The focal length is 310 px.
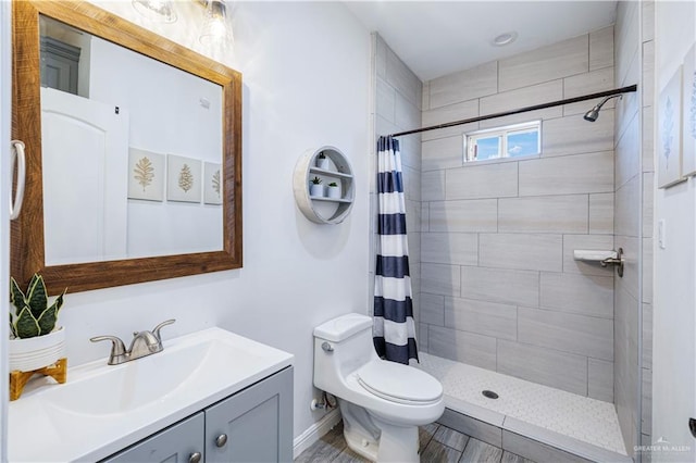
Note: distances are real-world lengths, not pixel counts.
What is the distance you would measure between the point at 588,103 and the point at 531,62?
56 cm

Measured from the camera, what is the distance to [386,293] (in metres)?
2.20

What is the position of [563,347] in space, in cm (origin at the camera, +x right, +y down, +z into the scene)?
(162, 87, 235)

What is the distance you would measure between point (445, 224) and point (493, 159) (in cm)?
67

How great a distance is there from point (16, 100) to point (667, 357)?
92.8 inches

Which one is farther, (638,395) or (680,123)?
(638,395)

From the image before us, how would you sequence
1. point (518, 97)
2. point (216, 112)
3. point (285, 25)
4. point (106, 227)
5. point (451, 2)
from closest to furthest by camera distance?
1. point (106, 227)
2. point (216, 112)
3. point (285, 25)
4. point (451, 2)
5. point (518, 97)

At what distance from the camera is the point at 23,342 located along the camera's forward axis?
2.67ft

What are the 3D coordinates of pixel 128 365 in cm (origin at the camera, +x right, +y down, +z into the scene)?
(-71, 44, 102)

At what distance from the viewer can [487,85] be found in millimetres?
2676

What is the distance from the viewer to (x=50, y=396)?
843 mm

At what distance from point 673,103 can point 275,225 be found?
1.71 m

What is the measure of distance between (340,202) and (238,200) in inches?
28.4

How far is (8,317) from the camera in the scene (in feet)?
1.43

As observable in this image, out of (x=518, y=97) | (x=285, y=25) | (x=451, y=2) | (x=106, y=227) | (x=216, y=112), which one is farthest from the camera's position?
(x=518, y=97)

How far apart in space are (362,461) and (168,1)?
2.33 metres

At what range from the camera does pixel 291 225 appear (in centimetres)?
172

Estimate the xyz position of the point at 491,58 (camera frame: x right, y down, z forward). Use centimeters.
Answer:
(119, -145, 261)

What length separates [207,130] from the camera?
135 centimetres

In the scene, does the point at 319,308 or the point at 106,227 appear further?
the point at 319,308

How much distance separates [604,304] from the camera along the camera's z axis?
2215mm

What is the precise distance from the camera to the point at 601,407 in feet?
7.05

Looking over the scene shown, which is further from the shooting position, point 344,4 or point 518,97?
point 518,97
